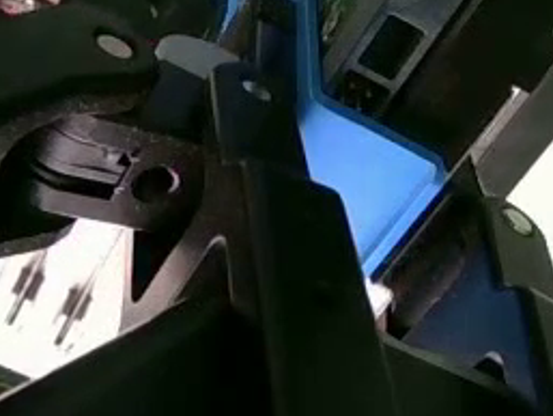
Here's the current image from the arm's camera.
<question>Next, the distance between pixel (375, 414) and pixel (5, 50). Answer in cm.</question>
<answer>Roughly 5.8 centimetres</answer>
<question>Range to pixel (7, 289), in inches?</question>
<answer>Roughly 23.6 inches</answer>
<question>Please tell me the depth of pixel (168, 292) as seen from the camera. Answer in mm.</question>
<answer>Roughly 104 millimetres</answer>
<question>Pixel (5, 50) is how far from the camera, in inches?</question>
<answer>Roughly 3.8 inches</answer>
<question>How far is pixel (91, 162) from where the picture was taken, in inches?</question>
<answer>Roughly 4.2 inches</answer>
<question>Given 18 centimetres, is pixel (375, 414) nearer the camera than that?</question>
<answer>Yes</answer>
